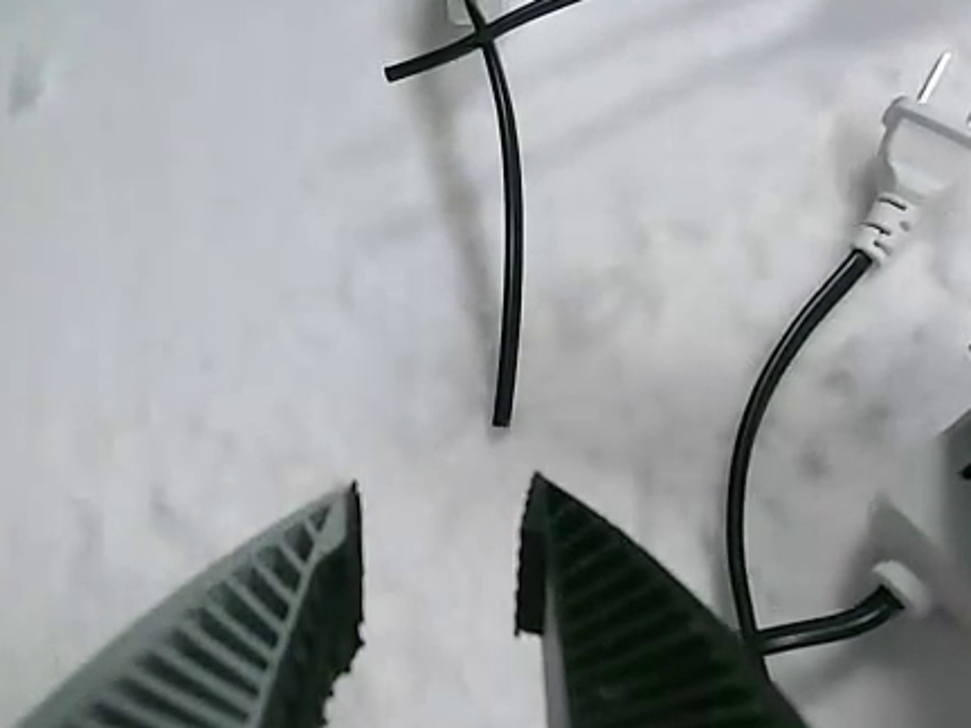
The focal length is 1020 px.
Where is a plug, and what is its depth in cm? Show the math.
Pixel: (929, 153)
Opposite edges: (883, 122), (950, 185)
Span in pixels = √((950 − 883)² + (185 − 122)²) = 92 px
Physical span ≈ 2.0 cm
Depth = focal length × physical span / span in pixels = 1020 × 2.0 / 92 = 22.2 cm
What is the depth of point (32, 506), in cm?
23.9
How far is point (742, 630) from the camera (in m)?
0.183
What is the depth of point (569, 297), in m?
0.227
